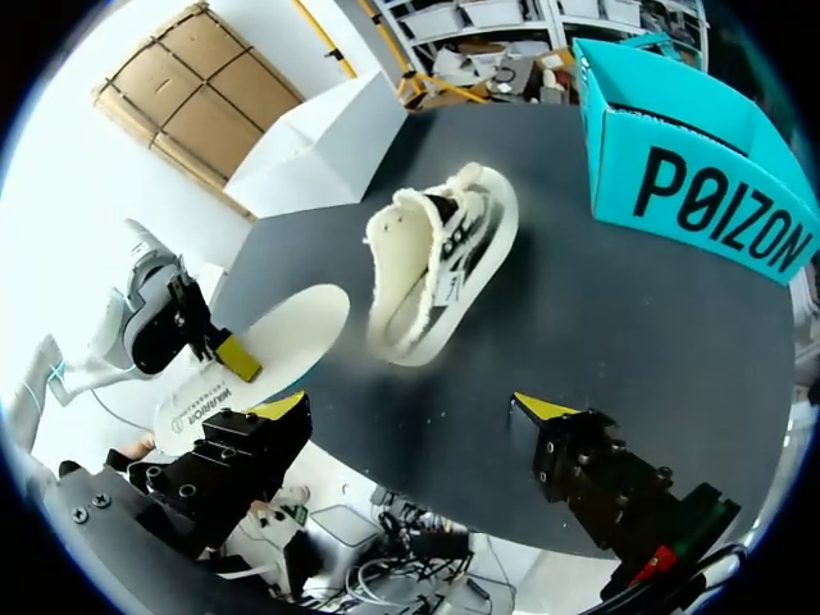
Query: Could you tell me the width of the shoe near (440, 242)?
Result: Roughly 136 millimeters.
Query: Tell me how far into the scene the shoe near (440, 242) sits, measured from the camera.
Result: Roughly 215 millimeters.
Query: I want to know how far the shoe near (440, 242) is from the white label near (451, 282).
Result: Roughly 49 millimeters.
